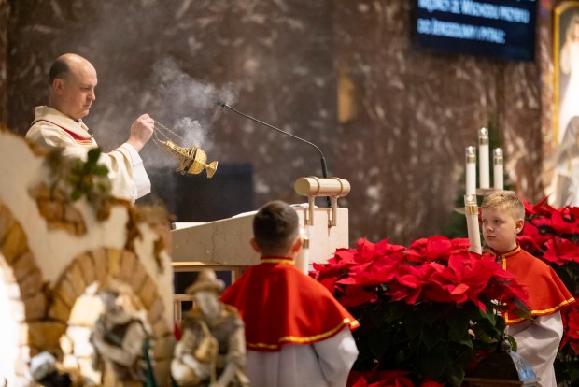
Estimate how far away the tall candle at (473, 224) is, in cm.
735.0
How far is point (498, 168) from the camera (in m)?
9.242
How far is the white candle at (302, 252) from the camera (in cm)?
613.5
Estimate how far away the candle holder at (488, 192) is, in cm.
907.7
